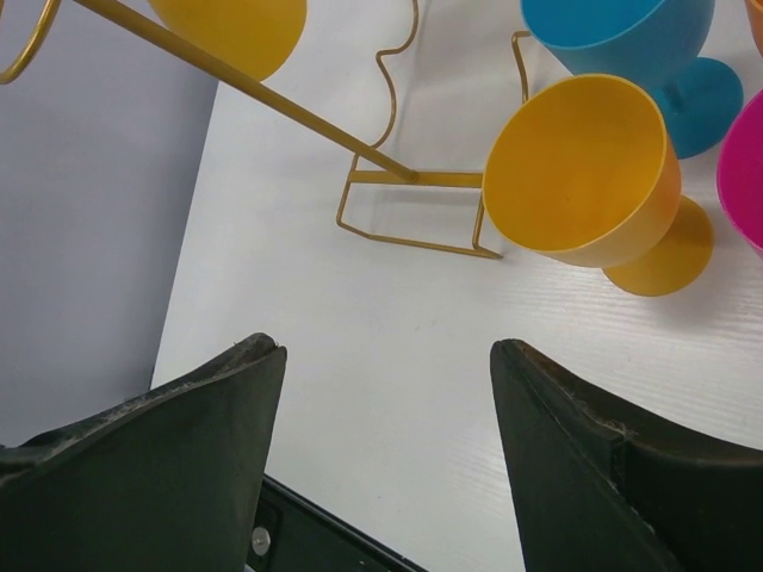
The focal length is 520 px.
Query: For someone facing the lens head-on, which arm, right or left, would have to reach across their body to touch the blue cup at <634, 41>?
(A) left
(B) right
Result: B
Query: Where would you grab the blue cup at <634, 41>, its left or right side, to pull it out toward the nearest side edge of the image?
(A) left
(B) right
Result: B
